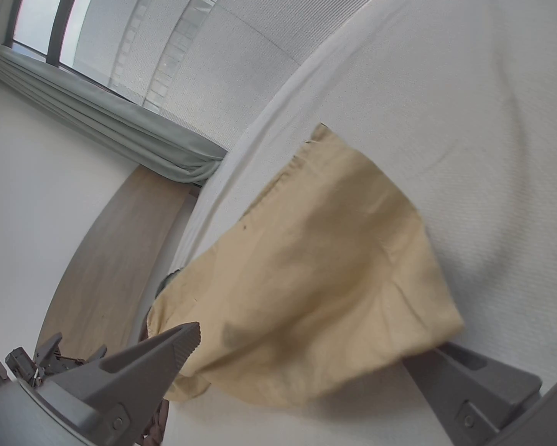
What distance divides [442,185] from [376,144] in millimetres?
68

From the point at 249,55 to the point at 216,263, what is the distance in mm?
1116

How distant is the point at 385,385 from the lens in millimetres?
63

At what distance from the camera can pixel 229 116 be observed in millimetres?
1102

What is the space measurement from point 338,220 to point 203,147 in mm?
1271

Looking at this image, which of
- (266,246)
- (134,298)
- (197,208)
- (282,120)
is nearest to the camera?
(266,246)

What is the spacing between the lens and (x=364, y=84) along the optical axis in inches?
7.60

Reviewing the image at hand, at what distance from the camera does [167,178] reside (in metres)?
1.218

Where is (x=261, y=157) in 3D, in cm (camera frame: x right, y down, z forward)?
(-3.6, -13.6, 40.2)

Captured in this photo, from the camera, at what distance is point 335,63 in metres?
0.329

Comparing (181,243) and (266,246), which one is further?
(181,243)

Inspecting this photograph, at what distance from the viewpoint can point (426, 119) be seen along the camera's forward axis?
0.336ft

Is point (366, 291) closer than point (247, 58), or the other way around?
point (366, 291)

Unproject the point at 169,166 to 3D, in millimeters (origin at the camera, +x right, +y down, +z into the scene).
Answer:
(-674, -350, 1127)

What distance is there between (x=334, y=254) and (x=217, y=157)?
50.41 inches

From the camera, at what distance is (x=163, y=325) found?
30.0cm

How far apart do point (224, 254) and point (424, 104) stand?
25.1 centimetres

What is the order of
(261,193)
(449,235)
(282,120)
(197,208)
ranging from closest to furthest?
1. (449,235)
2. (261,193)
3. (282,120)
4. (197,208)

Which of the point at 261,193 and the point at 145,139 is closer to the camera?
the point at 261,193

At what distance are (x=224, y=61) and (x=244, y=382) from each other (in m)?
1.269

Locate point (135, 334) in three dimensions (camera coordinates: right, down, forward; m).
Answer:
(-0.640, 0.486, 0.701)

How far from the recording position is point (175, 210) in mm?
1147

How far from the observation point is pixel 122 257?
833mm
